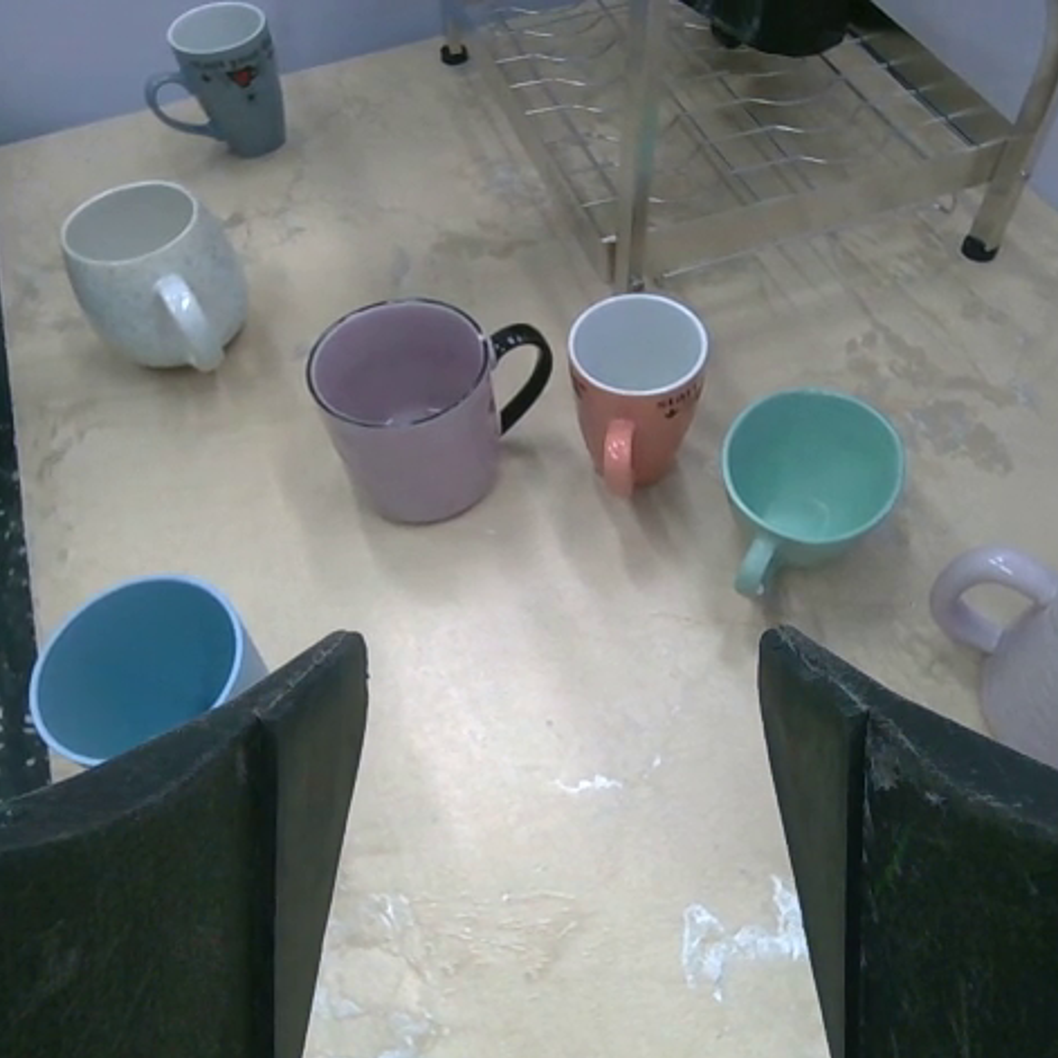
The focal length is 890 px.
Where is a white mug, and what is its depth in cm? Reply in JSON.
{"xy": [156, 270], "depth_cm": 48.5}
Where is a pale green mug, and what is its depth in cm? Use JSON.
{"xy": [814, 461], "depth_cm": 46.1}
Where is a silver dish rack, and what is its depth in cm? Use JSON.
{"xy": [695, 151], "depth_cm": 66.7}
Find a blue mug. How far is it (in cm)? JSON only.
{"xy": [156, 650], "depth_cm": 36.7}
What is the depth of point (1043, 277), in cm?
58.0
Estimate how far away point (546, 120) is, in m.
0.697
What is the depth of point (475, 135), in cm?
68.8
